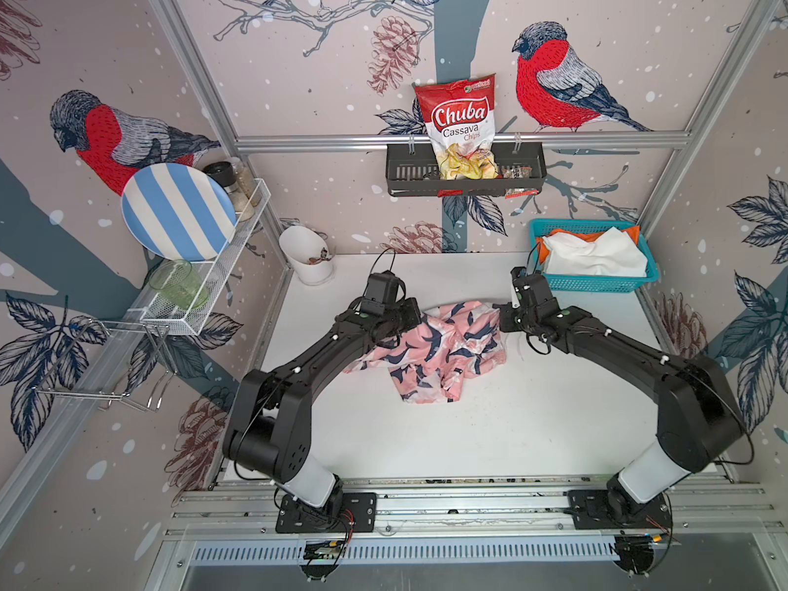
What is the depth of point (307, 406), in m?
0.46
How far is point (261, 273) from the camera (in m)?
1.13
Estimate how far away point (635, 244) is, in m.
1.12
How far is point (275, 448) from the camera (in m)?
0.45
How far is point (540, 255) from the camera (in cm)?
110.6
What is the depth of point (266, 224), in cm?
114.0
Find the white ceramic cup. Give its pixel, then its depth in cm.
(307, 251), 109.8 cm
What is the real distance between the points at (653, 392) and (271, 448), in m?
0.51
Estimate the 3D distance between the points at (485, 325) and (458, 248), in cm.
44.9
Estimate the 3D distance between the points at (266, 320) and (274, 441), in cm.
77.8
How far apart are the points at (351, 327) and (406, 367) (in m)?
0.36
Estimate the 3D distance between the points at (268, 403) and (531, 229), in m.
0.94
